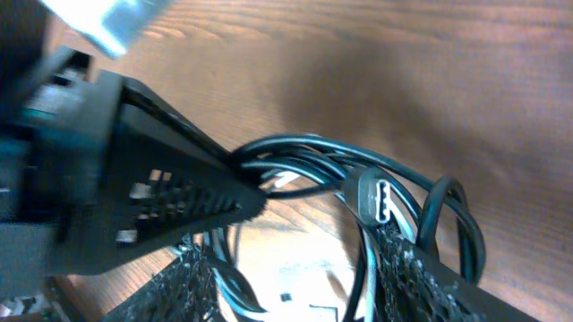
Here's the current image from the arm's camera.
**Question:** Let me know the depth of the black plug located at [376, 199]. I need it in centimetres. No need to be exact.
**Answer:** 10

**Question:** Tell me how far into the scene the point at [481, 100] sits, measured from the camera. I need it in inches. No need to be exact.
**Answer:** 8

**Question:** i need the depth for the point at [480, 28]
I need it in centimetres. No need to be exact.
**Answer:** 22

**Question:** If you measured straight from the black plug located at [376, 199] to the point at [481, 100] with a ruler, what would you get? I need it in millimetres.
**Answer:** 163

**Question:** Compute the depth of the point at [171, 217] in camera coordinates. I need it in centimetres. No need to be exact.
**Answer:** 12

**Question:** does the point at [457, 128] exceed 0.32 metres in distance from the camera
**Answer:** No

